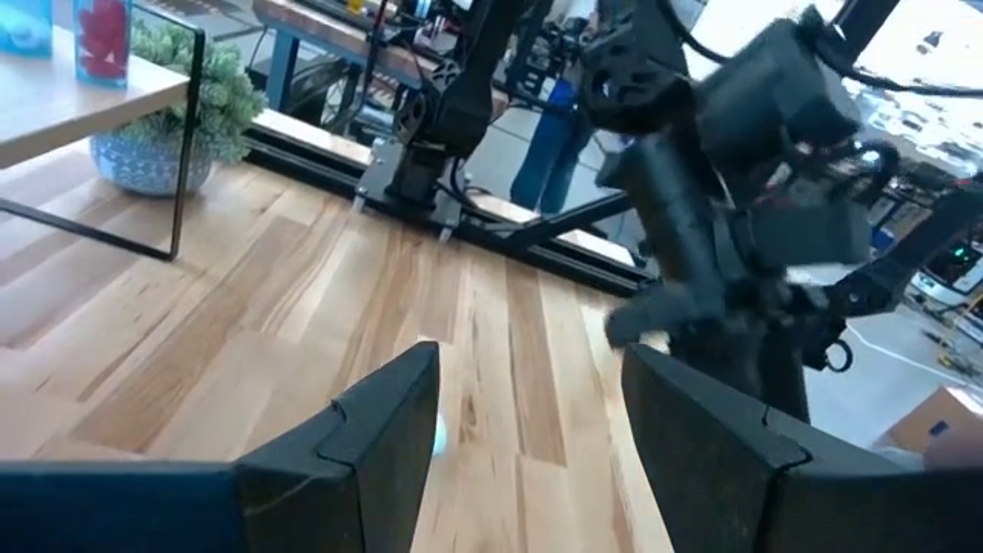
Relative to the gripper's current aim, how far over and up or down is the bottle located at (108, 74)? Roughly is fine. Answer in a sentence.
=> That's 22 centimeters left and 7 centimeters up.
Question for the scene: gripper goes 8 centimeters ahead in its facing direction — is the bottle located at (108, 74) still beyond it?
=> Yes
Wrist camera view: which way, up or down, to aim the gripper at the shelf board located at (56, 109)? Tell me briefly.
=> Direction: up.
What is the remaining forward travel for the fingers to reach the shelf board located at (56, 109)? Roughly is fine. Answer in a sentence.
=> I'd say 15 centimeters.
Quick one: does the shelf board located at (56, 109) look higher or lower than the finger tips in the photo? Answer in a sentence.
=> In the photo, the shelf board located at (56, 109) appears higher than the finger tips.
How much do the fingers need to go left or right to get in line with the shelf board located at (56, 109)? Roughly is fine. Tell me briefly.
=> 22 centimeters left, more or less.
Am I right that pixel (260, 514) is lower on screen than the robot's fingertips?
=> Yes.
